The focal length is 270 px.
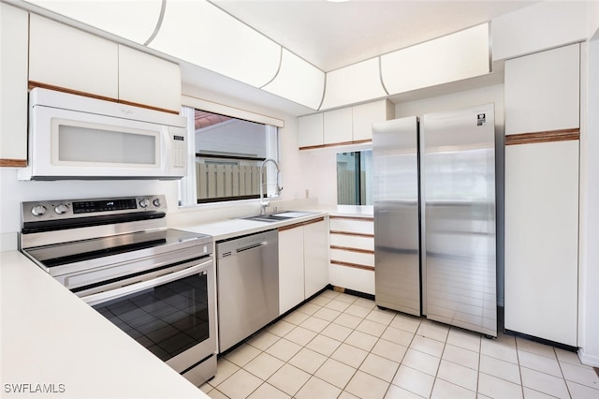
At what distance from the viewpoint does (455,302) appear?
2.25 m

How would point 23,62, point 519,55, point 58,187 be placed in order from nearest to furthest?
point 23,62 → point 58,187 → point 519,55

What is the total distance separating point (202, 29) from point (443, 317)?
2915mm

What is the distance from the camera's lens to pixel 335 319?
2471mm

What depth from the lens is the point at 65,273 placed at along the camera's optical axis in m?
1.16

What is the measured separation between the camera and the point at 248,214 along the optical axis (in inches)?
114

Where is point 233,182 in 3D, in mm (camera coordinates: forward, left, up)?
(2895, 699, 184)

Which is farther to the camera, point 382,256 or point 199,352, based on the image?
point 382,256

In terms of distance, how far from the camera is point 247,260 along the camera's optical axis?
205 centimetres

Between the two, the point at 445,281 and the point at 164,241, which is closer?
the point at 164,241

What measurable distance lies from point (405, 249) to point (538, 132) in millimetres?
1309

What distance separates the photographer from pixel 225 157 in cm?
279

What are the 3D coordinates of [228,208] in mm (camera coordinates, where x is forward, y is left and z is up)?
(2684, 694, -87)

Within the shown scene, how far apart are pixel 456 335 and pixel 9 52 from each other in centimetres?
333

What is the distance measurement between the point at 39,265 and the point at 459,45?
10.3 ft

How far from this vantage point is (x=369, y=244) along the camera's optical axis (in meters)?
2.79

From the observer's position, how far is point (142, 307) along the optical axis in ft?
4.67

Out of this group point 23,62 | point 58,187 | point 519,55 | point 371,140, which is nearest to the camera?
point 23,62

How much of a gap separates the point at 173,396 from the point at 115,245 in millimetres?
1363

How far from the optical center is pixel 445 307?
2297 mm

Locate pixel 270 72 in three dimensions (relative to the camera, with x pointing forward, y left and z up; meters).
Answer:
(2.47, 0.26, 1.15)

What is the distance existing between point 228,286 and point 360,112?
7.45ft

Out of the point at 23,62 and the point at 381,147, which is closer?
the point at 23,62
